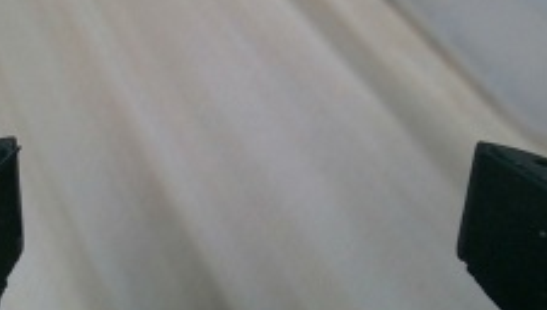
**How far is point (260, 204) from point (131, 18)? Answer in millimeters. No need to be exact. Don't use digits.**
eighty-six millimetres

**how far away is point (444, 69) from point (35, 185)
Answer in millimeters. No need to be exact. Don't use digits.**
one hundred forty-five millimetres

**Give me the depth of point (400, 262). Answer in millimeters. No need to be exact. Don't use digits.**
one hundred sixty-three millimetres

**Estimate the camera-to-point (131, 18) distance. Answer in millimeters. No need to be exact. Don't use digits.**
one hundred ninety millimetres

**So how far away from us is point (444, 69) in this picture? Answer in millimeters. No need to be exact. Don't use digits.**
one hundred ninety-four millimetres

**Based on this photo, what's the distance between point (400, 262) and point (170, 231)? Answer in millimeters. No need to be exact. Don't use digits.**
sixty-eight millimetres

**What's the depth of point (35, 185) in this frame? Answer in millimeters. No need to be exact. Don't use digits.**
one hundred fifty-nine millimetres

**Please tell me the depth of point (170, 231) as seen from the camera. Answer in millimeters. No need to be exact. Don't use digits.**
one hundred fifty-eight millimetres

